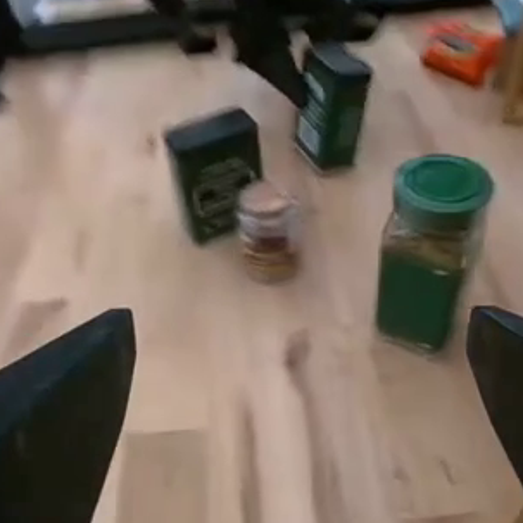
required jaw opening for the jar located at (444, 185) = 43 mm
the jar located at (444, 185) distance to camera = 260 mm
